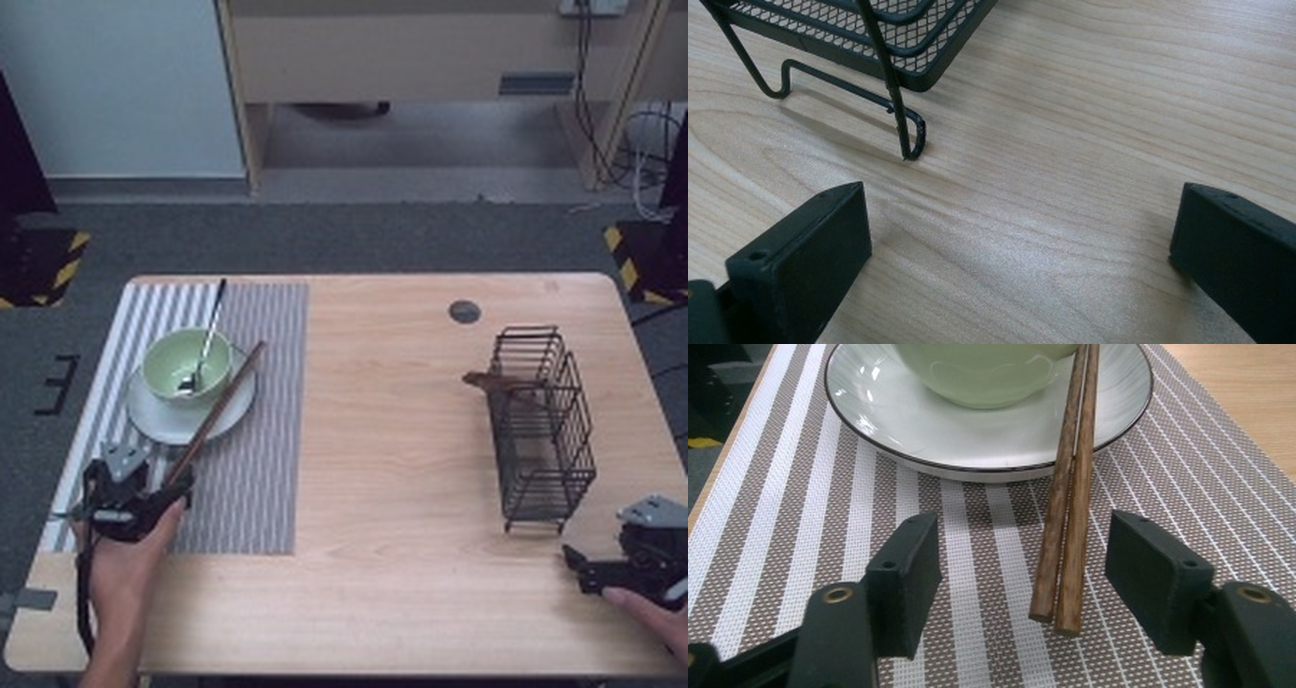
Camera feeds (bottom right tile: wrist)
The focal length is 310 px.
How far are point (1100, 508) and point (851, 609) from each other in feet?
0.41

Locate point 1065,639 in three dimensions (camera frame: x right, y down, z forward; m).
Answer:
(0.028, 0.047, 0.118)

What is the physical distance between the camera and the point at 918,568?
0.250 ft

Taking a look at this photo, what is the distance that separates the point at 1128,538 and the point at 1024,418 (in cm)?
11.8

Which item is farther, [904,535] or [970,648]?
[970,648]

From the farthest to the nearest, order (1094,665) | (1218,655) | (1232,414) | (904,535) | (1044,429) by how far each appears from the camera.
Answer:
1. (1232,414)
2. (1044,429)
3. (1094,665)
4. (904,535)
5. (1218,655)

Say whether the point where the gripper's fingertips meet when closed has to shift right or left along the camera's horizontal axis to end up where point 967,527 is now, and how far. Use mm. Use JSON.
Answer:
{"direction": "left", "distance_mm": 22}

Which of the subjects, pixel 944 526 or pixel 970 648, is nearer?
pixel 970 648

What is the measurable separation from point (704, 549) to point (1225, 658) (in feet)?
0.62

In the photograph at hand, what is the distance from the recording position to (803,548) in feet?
0.46

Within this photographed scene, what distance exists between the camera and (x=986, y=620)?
0.401 feet

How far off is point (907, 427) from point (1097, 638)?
0.460 feet

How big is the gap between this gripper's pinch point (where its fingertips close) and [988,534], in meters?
0.03

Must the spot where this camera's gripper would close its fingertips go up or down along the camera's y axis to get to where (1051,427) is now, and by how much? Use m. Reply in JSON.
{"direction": "up", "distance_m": 0.058}

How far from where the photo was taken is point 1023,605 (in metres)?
0.13

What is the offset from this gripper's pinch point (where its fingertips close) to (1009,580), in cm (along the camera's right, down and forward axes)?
(-0.2, 2.0, 1.8)

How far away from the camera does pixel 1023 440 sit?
0.17 meters

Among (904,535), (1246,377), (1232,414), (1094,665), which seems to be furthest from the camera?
(1246,377)

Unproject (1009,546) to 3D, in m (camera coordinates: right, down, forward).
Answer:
(0.008, 0.014, 0.141)

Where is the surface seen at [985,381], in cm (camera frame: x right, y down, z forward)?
(-0.4, -6.6, 15.2)

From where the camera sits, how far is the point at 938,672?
111 mm

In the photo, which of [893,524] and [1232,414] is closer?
[893,524]

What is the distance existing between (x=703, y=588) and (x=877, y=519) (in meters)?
0.07

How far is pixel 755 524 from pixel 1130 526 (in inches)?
6.33

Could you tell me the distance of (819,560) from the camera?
0.445ft

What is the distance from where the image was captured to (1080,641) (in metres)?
0.12

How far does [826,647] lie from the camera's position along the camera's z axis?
52 mm
